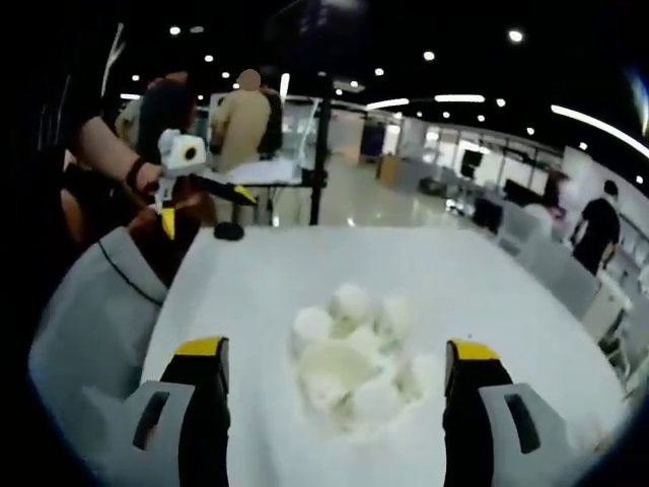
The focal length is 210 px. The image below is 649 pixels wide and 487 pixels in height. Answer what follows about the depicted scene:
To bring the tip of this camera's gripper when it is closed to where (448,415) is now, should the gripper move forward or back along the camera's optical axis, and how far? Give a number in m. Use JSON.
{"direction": "back", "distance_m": 0.068}

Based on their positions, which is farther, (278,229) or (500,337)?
(278,229)

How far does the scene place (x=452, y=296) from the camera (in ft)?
1.537

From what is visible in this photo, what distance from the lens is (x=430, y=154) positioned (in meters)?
4.654

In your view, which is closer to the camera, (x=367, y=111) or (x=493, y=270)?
(x=493, y=270)

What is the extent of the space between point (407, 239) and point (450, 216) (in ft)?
13.105

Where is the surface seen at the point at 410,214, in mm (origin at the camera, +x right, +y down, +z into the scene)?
(1316, -601, 3659)

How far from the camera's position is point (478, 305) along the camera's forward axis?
44.3cm

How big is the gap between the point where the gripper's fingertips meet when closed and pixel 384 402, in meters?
0.121

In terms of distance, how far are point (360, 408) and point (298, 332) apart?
115 millimetres

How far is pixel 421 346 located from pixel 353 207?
333.8 centimetres

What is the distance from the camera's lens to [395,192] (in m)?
4.806

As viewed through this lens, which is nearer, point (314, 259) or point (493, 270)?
point (314, 259)

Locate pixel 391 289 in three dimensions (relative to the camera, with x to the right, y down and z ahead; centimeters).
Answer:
(12.6, 9.4, 47.1)

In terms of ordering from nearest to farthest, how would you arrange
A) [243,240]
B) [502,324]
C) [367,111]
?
1. [502,324]
2. [243,240]
3. [367,111]

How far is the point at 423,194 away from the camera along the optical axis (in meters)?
4.845

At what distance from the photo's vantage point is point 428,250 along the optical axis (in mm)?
674

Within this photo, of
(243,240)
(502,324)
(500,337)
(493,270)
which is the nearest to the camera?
(500,337)

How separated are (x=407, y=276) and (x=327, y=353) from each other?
35.8 centimetres

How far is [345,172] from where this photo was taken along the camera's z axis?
5.209 metres

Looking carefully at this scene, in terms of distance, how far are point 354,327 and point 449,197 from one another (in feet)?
17.189

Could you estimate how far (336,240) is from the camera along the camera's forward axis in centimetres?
63.4

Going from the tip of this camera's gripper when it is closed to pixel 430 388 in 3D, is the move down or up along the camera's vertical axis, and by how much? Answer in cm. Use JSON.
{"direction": "down", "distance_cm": 11.0}

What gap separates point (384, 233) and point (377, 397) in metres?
0.601

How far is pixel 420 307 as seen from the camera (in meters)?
0.426

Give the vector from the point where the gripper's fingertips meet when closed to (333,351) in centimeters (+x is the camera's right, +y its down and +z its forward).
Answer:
(-1.5, 6.3, 9.8)

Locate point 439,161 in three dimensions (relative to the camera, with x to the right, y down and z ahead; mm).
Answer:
(2559, -2147, 4601)
